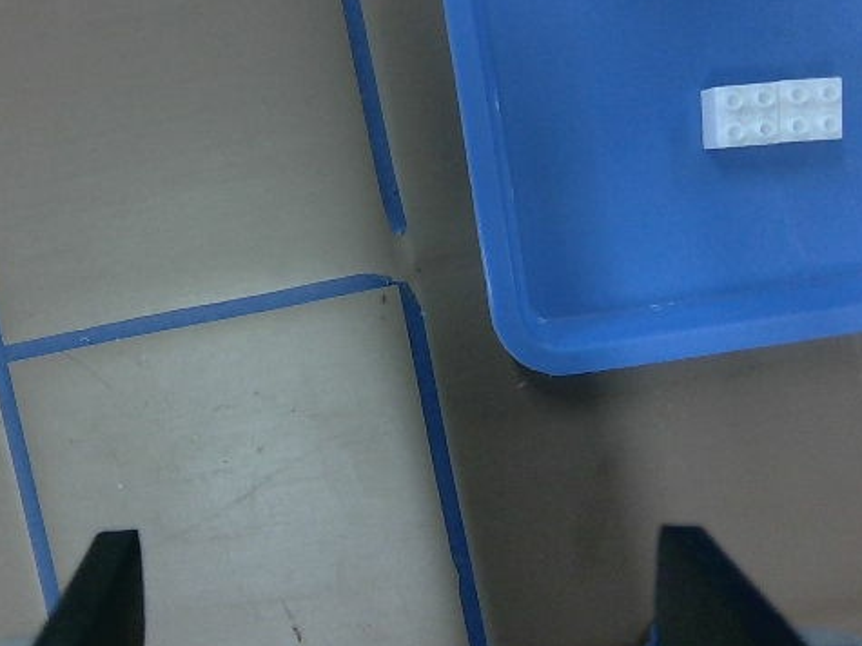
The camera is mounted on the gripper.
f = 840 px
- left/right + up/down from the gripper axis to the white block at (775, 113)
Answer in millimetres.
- 215 mm to the right / 91 mm up
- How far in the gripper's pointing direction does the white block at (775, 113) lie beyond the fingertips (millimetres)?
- Roughly 287 mm
